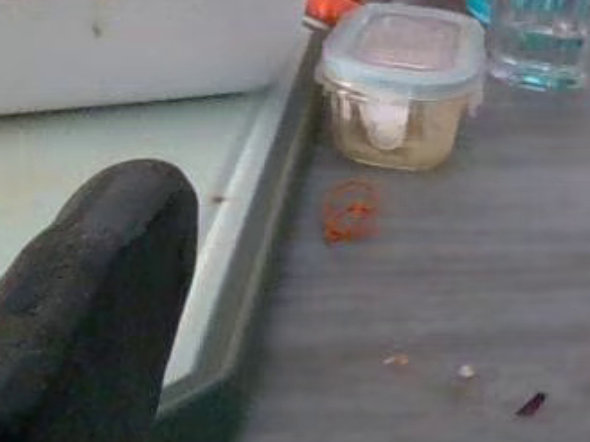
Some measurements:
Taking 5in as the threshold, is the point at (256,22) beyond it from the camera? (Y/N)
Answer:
Y
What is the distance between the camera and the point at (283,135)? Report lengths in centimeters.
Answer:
27.6cm
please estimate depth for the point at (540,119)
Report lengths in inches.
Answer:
13.4in
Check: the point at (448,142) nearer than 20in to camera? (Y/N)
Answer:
Y
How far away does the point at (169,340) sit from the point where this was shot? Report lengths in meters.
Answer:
0.097m
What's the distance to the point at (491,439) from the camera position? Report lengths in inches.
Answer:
7.2in
